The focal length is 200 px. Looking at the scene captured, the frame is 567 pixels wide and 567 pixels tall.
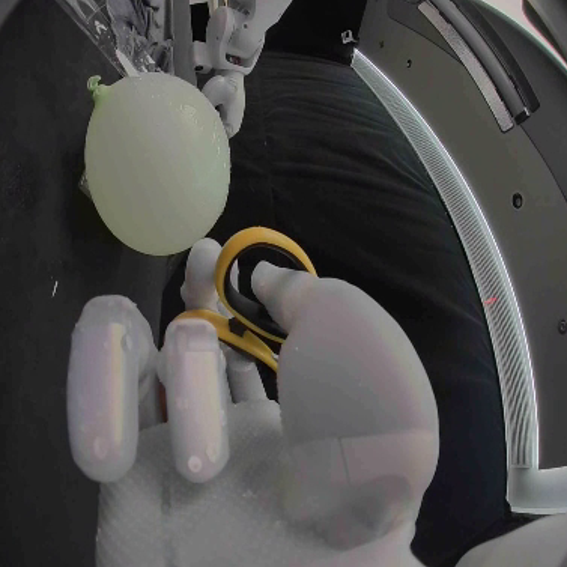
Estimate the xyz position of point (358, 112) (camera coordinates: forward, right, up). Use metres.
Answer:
(1.482, 0.658, 1.191)

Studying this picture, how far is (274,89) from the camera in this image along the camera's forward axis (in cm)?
136.1

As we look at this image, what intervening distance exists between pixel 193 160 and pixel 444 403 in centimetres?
117.0

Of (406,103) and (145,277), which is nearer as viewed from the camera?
(145,277)

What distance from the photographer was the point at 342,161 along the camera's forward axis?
113.0 centimetres

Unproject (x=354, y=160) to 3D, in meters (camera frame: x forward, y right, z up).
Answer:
(1.170, 0.449, 0.626)

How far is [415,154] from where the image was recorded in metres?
1.442

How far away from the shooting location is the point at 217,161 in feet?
0.614

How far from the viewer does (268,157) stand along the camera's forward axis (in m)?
1.011

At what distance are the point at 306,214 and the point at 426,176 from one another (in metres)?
1.228

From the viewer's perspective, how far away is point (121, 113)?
108 millimetres

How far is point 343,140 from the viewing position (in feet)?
4.037

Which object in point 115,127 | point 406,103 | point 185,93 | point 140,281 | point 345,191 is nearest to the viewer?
point 115,127

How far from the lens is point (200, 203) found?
0.623 ft

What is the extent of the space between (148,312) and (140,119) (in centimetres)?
25.4

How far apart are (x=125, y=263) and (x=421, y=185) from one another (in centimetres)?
173.5

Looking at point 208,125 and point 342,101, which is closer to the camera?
point 208,125

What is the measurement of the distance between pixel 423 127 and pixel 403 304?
1.348 m

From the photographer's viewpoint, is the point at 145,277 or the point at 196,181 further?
the point at 145,277

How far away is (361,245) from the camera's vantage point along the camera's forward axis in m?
0.924

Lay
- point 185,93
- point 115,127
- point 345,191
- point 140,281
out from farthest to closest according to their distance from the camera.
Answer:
point 345,191, point 140,281, point 185,93, point 115,127

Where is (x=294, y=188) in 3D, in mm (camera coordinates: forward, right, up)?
(955, 53, 369)

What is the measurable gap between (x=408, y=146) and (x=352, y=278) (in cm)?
139.0
